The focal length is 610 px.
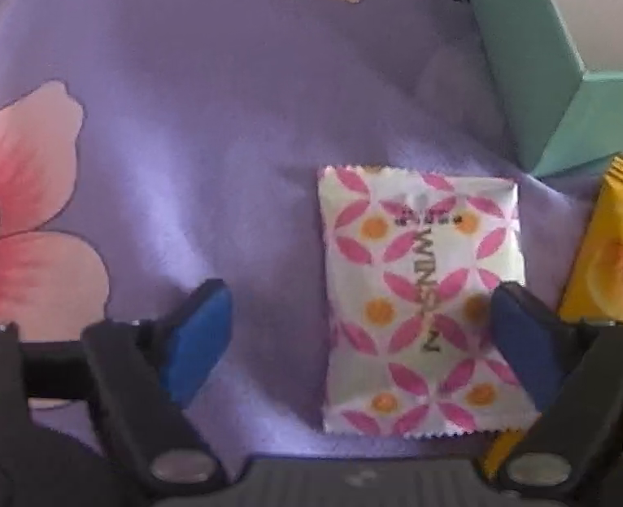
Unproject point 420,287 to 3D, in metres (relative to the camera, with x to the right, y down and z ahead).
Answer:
(0.030, 0.010, 0.169)

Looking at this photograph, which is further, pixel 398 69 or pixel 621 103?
pixel 398 69

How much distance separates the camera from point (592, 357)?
0.088 m

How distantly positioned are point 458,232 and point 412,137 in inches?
1.60

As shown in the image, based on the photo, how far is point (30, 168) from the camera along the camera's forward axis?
0.203 meters

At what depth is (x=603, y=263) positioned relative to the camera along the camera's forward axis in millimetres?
170

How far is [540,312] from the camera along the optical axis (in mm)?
125

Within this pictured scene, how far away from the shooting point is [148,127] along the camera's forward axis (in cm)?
20.2

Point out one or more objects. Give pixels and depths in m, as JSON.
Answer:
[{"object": "pink-flowered snack packet", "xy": [423, 302], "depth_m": 0.168}, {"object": "purple cloth", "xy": [206, 48], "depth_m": 0.212}]

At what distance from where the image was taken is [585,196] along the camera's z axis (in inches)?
7.34

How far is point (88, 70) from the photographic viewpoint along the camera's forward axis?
0.693ft

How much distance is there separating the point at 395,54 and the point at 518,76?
49mm

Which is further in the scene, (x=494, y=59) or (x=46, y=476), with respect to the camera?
(x=494, y=59)

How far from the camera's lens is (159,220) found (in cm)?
19.1

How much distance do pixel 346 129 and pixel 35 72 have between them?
0.127m

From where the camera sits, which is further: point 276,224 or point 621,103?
point 276,224

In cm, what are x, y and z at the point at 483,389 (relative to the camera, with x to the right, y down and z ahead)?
(4.5, 3.8, 15.6)

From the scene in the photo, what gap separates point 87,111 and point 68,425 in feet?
0.361
